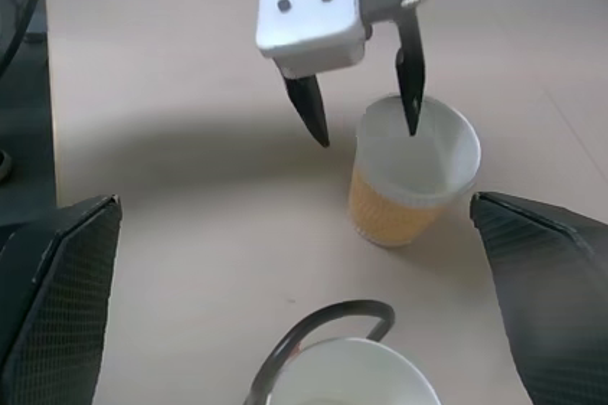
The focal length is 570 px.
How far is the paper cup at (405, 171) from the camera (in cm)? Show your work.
Real span ≈ 6.5 cm
Edge pixels: (354, 166), (473, 179)
Span in pixels = √((473 - 354)² + (179 - 166)²) = 120 px
Distance = focal length · real span / span in pixels = 570 · 6.5 / 120 = 30.9 cm
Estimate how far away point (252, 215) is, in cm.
38.2
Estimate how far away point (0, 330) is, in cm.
6.2
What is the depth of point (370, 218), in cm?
35.2
